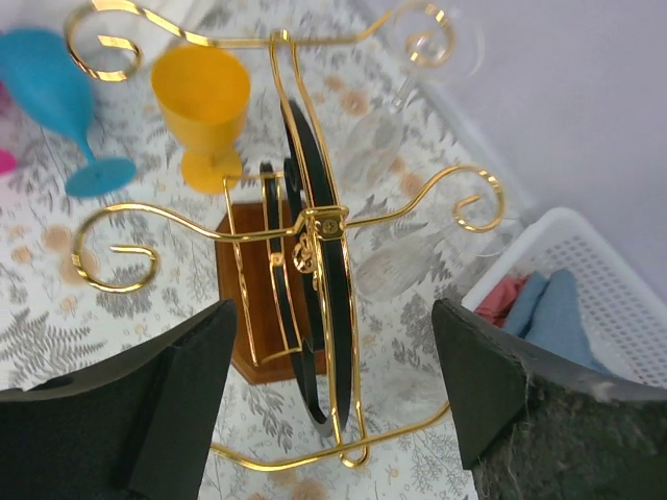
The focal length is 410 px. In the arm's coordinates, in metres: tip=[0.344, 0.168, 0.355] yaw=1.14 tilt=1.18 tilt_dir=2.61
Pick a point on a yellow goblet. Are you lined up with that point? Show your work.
Yellow goblet: at (200, 82)
Spot straight below the gripper: (269, 355)
Error right in the picture ≈ -0.085 m
Error up in the picture ≈ 0.238 m
Picture right, in the arm's axes = (cos(yaw), sin(yaw)) = (cos(1.14), sin(1.14)) = (0.418, 0.909)
Picture up, in the arm's axes = (-sin(yaw), cos(yaw)) = (-0.909, 0.418)
Move = error right · picture right + error up · picture up = -0.085 · (0.418, 0.909) + 0.238 · (-0.909, 0.418) = (-0.252, 0.022) m
New position = tip + move = (0.344, 0.168) + (-0.252, 0.022) = (0.092, 0.190) m
Length of the move = √((-0.252)² + 0.022²) = 0.253 m
Lined up (within 0.02 m)? 0.253 ≥ 0.02, so no
